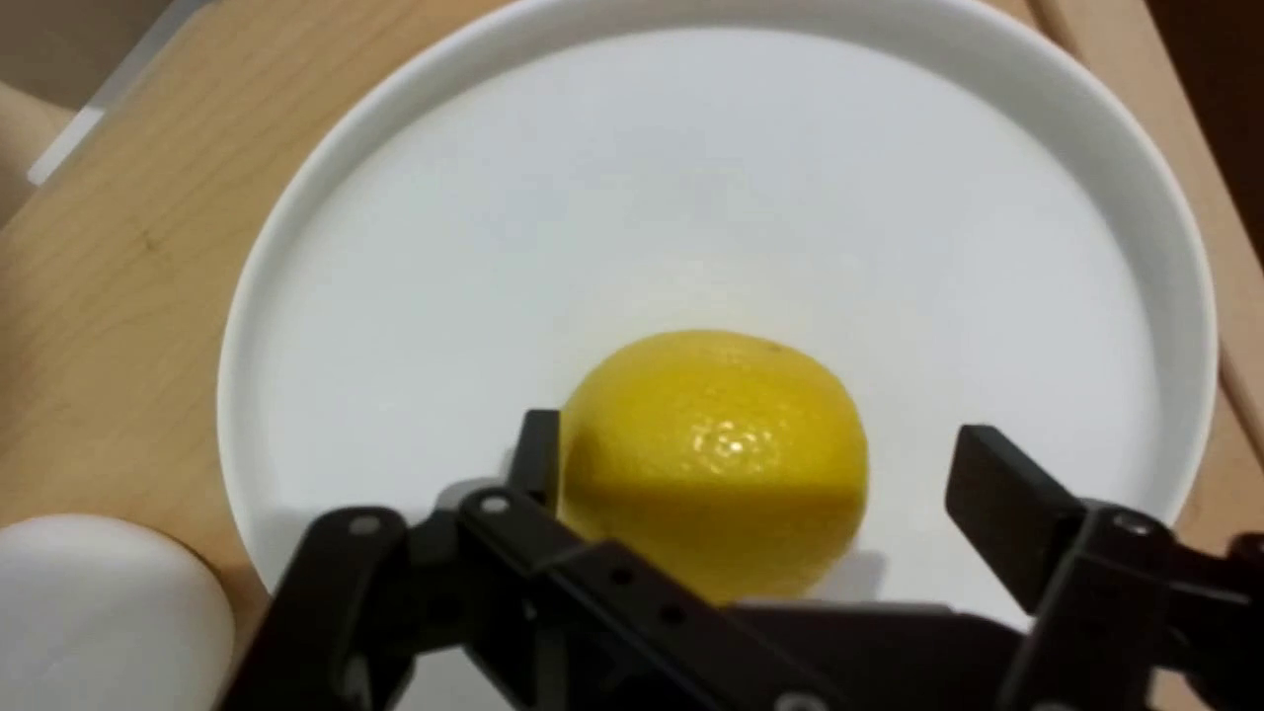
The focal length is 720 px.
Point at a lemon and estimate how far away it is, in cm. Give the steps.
Position in the image: (712, 444)
Endpoints: (578, 385), (857, 530)
Apparent span = √((857 − 578)² + (530 − 385)²) = 314 px
Actual span ≈ 7.2 cm
Depth = focal length × actual span ÷ apparent span = 720 × 7.2 ÷ 314 = 16.5 cm
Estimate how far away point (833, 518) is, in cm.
15.9
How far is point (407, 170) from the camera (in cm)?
17.6
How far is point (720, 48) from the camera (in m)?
0.164
